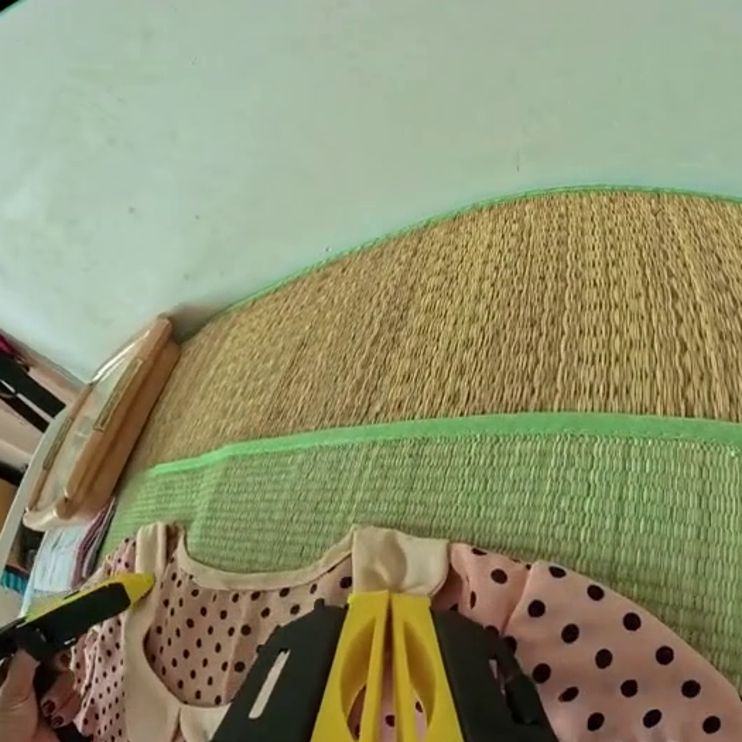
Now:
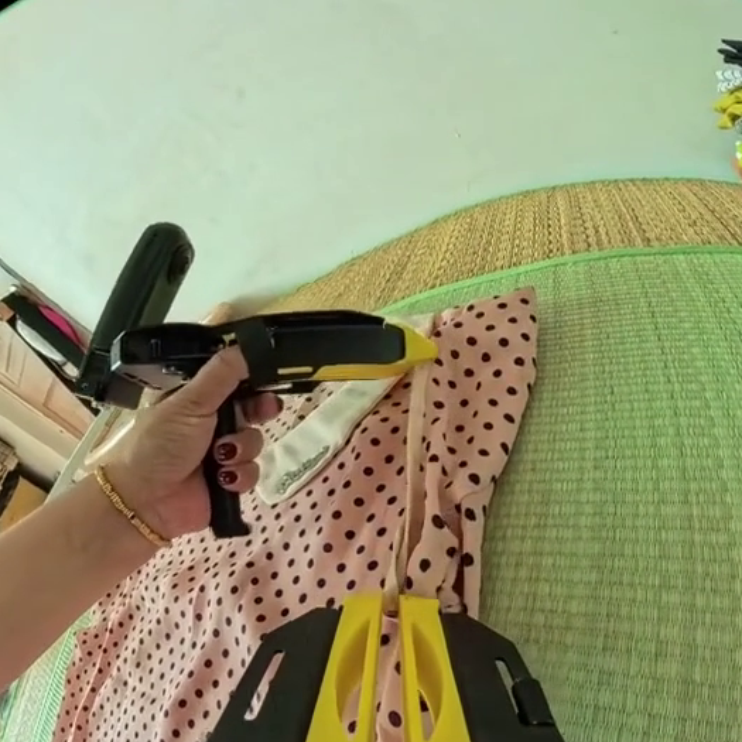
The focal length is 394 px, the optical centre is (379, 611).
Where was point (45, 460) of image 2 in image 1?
[8, 452]
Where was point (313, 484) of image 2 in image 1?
out of view
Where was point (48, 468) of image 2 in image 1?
[14, 459]
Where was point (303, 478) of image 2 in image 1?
out of view
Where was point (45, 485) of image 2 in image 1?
[13, 478]
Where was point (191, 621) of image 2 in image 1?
out of view
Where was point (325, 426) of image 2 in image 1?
hidden
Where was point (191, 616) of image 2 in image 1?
out of view
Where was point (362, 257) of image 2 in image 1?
[341, 265]
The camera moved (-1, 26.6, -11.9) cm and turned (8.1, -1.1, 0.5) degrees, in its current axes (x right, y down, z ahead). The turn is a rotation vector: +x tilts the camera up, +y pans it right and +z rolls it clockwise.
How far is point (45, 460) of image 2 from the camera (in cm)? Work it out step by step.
Match in image 1: (8, 452)
Lens distortion: too large to triangulate
Depth: about 162.3 cm
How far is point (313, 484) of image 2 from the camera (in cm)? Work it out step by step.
Match in image 1: out of view, so can't triangulate
Depth: about 31.2 cm
